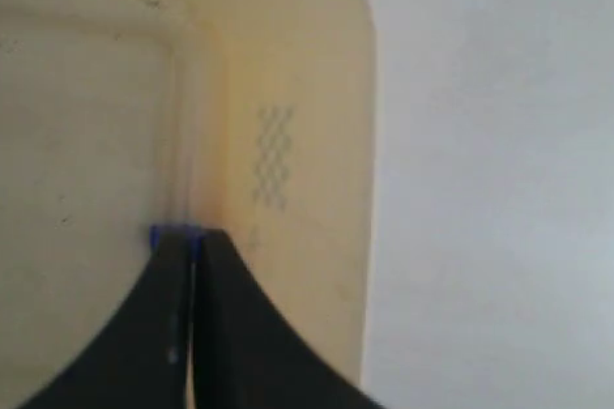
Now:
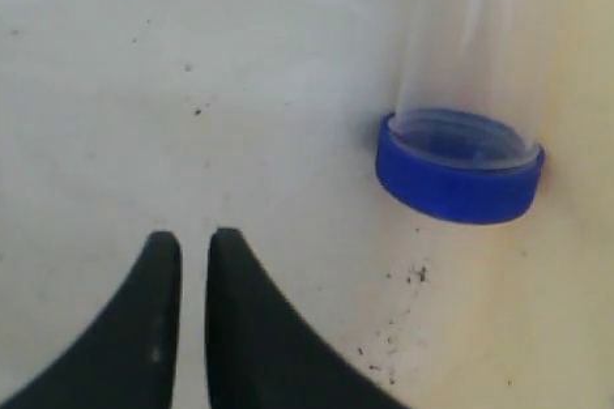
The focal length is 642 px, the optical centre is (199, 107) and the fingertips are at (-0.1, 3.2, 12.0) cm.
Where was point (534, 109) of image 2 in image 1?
[210, 213]
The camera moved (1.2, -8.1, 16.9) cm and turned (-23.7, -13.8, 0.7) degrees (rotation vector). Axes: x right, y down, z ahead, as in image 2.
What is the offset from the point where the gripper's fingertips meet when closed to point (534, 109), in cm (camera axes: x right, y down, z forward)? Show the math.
Same point in image 1: (210, 213)
Lens distortion: small
Without the rotation = (210, 213) rotated by (23.7, 13.8, -0.7) degrees = (372, -60)
Parallax in y = -60 - 109 = -169 px
Pixels from centre = -60 - 107 = -167 px
Depth = (focal length * move down - pixels from centre * move ahead) / parallax = (642 * (-8.1) - (-167) * 16.9) / (-169) = (-5200.2 - (-2822.3)) / (-169) = -2377.9 / (-169) = 14.1 cm
Right of the camera = (x - centre x) * depth / focal length = (534 - 199) * 14.1 / 642 = 7.4 cm
Down from the camera = (y - centre y) * depth / focal length = (109 - 107) * 14.1 / 642 = 0.0 cm
From the fingertips = (right, down, depth) - fingertips = (7.4, 0.0, 14.1) - (-0.1, 3.2, 12.0) = (7.5, -3.2, 2.1) cm
Would the fingertips close on that exact spot? no
